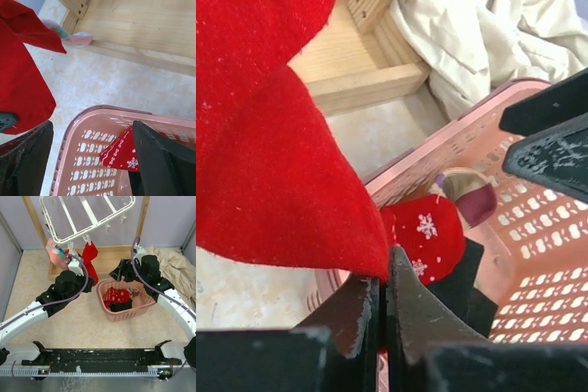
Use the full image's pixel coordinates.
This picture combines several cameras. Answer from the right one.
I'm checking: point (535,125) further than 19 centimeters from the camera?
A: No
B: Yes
B
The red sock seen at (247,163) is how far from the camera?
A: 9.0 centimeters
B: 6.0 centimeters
A
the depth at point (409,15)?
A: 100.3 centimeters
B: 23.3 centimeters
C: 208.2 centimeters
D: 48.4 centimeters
D
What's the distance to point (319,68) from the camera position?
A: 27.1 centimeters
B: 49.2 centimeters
B
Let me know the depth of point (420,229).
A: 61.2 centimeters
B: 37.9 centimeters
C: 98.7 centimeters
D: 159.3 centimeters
B
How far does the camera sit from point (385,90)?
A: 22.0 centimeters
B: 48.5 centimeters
B
